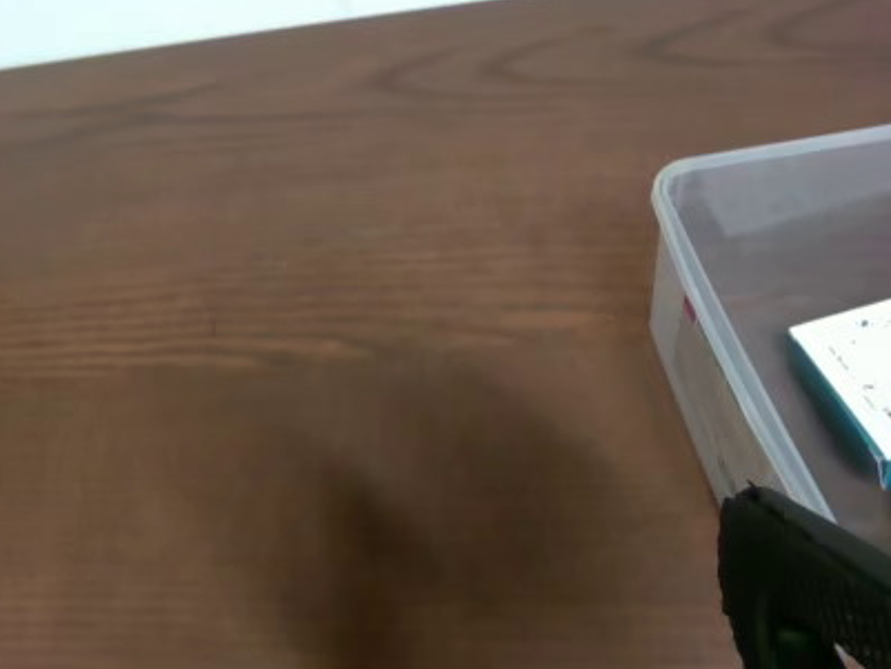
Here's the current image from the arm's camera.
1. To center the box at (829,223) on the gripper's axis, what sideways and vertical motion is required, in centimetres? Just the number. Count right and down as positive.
22.1, 5.7
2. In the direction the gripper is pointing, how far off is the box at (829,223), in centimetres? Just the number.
24.3
